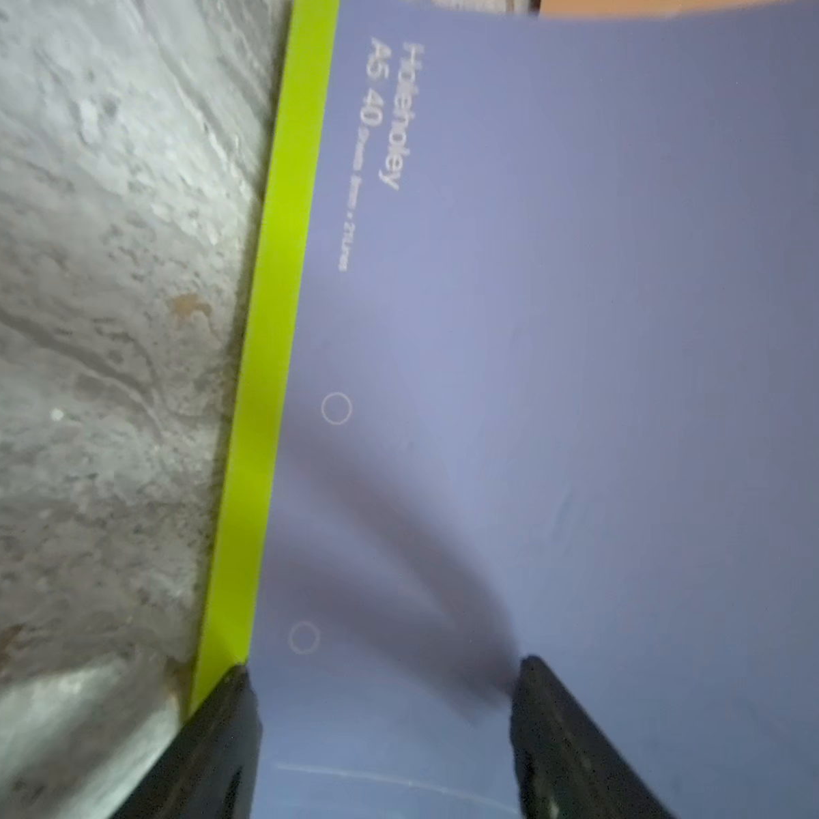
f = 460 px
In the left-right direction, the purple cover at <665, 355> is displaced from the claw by 0.058 metres to the right.
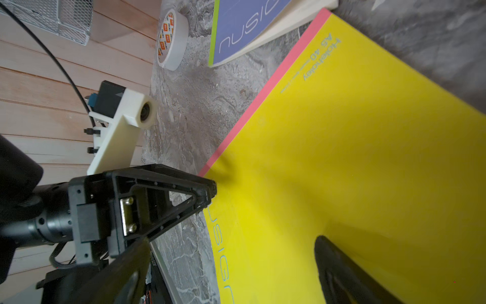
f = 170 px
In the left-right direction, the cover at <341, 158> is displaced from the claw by 0.066 metres to the right.
